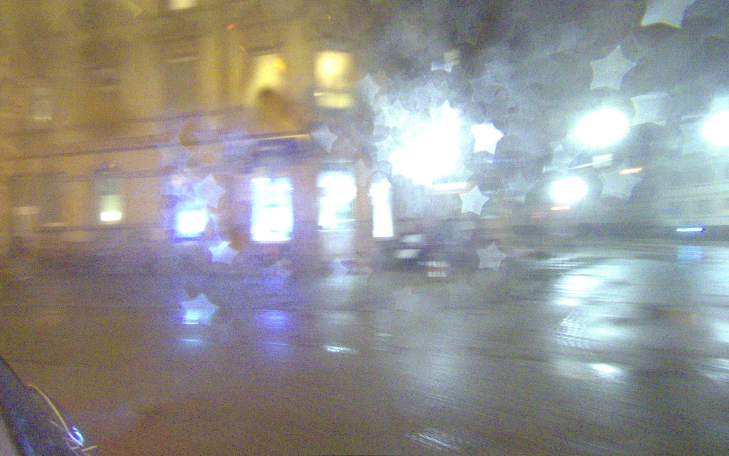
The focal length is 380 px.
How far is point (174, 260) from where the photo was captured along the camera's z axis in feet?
44.5

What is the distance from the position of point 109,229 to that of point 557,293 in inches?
586

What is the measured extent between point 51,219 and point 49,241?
1052 mm

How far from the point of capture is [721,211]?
3515 centimetres

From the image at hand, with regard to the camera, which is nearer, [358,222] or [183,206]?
[358,222]

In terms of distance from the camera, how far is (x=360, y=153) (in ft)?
42.1

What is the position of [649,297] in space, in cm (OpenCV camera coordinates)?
(573, 136, 748)

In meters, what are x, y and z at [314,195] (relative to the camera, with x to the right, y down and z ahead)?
(-1.43, -0.97, 12.32)

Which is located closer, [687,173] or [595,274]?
[595,274]

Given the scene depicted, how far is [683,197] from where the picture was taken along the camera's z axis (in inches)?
1528

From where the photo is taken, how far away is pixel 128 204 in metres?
14.1

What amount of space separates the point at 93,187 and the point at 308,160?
885 cm

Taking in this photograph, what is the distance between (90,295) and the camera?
9.86 m

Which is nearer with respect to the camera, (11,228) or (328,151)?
(328,151)

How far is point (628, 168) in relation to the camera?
172 ft

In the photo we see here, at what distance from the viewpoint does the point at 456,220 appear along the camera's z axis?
1932cm

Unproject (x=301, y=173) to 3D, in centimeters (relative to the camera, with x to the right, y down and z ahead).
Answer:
(-186, -168, 1230)

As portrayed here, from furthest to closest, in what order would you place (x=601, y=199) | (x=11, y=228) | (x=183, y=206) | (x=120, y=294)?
1. (x=601, y=199)
2. (x=11, y=228)
3. (x=183, y=206)
4. (x=120, y=294)

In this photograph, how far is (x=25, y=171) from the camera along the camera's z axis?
1512 centimetres

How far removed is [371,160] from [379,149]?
19.0 inches

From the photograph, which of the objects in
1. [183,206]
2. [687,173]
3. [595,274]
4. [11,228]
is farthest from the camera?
[687,173]

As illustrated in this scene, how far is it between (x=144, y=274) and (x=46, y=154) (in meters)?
6.31

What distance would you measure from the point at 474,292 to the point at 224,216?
863 cm
